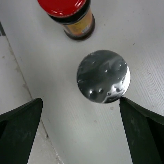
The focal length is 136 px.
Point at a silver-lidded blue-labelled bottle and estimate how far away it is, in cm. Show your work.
Pixel: (103, 76)
Endpoints: (76, 76), (130, 76)
Span in pixels = 130 − 76 = 54 px
Actual span ≈ 5.7 cm
Depth = focal length × actual span / span in pixels = 136 × 5.7 / 54 = 14.4 cm
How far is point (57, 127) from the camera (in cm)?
30.6
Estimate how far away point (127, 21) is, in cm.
27.4
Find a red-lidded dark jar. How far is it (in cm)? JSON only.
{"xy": [69, 13], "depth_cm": 16.0}
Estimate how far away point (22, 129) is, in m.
0.103
